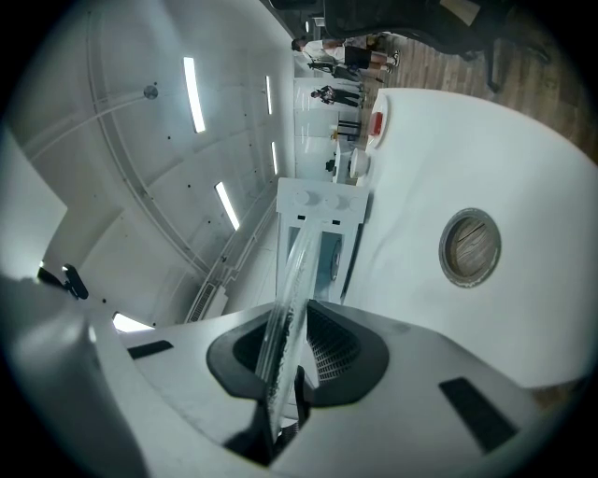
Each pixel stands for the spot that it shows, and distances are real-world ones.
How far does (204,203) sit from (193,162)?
0.939 m

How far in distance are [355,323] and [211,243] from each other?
3932 mm

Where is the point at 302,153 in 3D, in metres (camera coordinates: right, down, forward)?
(0.024, -2.966, 4.697)

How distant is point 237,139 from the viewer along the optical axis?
131.38 inches

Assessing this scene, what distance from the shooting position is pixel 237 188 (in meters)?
3.903

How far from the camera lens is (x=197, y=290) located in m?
2.620

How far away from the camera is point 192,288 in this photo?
8.079 ft

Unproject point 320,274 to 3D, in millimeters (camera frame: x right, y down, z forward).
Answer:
(96, 201, 716)

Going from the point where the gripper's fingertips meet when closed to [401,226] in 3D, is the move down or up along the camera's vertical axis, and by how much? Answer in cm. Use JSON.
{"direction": "up", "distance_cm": 6.8}

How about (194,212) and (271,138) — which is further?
(271,138)

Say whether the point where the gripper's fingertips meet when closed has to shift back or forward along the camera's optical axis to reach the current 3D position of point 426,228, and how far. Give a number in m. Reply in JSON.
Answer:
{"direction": "forward", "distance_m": 0.035}

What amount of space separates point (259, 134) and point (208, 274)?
445.4cm

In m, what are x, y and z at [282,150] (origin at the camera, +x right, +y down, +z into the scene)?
(-0.703, -3.149, 4.768)

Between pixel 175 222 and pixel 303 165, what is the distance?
14.650 feet

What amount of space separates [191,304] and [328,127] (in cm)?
611.6

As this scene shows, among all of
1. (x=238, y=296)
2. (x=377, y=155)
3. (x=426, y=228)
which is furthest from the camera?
(x=238, y=296)

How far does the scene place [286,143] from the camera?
4.555m

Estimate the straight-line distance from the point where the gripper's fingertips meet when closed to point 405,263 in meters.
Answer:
0.176

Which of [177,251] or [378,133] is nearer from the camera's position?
[378,133]

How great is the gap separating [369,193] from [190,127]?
347.2cm

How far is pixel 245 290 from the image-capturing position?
328.4cm

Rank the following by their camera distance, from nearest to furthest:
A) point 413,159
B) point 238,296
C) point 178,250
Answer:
point 413,159 < point 178,250 < point 238,296

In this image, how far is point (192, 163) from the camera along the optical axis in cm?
229.4

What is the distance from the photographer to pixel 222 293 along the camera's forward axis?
281.8 centimetres

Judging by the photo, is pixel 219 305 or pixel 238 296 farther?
pixel 238 296

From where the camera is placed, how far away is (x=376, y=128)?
11.37 inches

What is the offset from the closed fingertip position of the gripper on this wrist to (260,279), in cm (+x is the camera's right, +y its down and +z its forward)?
(-106.2, 109.2, 337.8)
